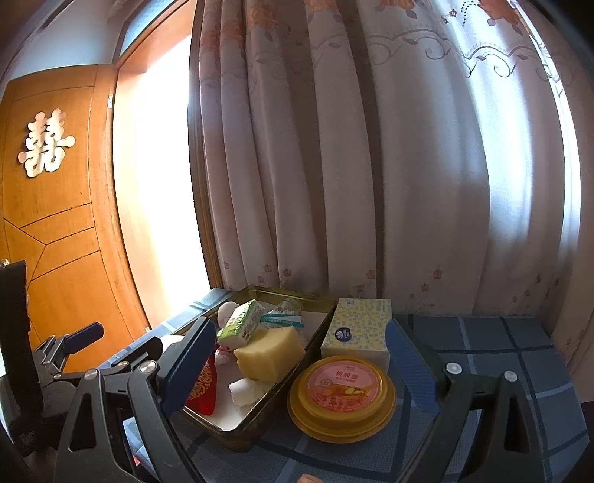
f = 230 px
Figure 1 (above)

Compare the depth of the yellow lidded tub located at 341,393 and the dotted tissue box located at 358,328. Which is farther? The dotted tissue box.
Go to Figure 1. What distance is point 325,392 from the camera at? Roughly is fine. About 8 in.
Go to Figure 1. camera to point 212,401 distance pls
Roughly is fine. About 9 in.
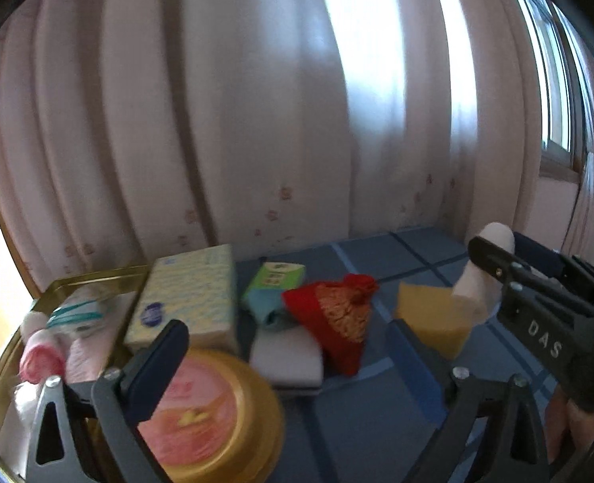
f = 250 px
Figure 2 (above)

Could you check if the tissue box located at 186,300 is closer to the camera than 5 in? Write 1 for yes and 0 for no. 0
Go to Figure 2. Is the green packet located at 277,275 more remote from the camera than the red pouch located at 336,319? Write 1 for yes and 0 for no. 1
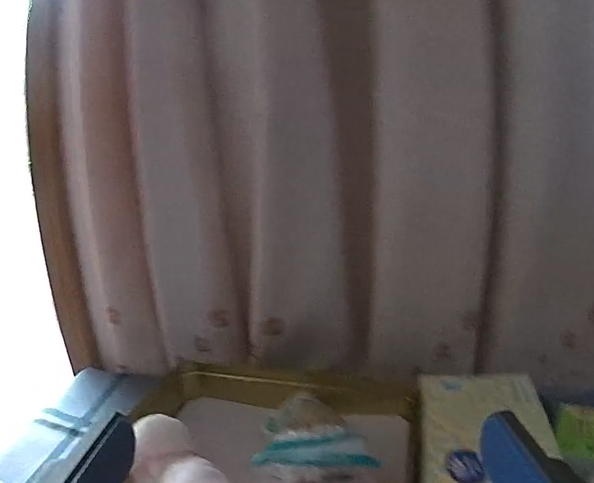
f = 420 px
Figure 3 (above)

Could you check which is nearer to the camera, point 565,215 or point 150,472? Point 150,472.
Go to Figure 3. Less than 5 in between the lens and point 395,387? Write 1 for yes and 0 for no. 0
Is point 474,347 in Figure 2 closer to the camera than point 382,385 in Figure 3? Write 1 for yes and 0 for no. 1
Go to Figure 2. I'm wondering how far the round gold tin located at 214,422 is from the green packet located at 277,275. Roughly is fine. About 7 in.
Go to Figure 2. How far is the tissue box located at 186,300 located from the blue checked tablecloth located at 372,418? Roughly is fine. About 7 in.
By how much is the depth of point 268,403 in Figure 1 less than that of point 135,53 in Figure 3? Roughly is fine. 3 in.
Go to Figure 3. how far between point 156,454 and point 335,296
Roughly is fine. About 7 in.
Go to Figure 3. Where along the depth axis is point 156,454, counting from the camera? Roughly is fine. About 9 in.
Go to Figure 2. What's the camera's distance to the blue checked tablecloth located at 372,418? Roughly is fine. About 5 in.
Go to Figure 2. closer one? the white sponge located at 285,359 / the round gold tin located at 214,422 The round gold tin.
